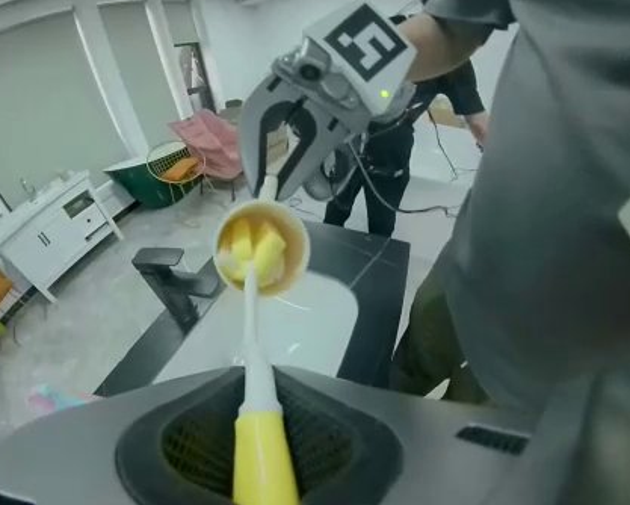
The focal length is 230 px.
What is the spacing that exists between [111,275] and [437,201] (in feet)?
8.299

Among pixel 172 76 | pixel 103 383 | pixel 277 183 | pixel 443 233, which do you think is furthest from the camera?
pixel 172 76

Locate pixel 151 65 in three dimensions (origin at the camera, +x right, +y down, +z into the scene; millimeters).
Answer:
(-1932, -2522, 1960)

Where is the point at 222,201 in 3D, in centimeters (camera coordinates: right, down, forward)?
(-94.1, -54.2, 220.4)

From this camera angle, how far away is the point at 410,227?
1546mm

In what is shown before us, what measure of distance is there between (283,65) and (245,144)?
0.078m

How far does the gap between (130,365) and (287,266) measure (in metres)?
0.423

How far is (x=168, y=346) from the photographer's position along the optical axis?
14.70 inches

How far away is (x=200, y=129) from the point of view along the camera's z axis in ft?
6.969

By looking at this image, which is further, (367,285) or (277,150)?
(277,150)

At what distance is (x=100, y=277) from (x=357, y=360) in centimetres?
215.9

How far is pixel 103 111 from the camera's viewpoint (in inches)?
63.01

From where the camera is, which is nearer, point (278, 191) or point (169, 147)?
point (278, 191)

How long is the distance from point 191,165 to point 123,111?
1.365m

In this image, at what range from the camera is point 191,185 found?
232.3 cm

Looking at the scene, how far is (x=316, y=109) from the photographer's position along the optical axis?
0.637 ft

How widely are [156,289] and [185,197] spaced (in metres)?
2.417

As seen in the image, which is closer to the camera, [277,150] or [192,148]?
[192,148]

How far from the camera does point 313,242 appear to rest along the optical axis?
615 millimetres

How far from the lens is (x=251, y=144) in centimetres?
18.6

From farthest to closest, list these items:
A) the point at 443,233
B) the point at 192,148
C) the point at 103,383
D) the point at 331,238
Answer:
the point at 192,148
the point at 443,233
the point at 331,238
the point at 103,383

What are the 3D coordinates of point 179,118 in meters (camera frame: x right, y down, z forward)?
(-1.875, -2.022, 2.653)

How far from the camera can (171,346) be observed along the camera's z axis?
1.228ft
